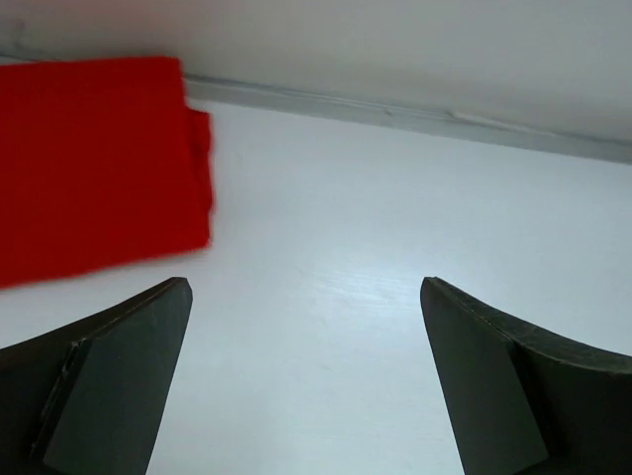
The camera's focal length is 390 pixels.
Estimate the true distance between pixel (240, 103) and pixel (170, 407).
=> 32.1cm
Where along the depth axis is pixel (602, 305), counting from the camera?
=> 44.3cm
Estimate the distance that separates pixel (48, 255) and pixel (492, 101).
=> 49.6cm
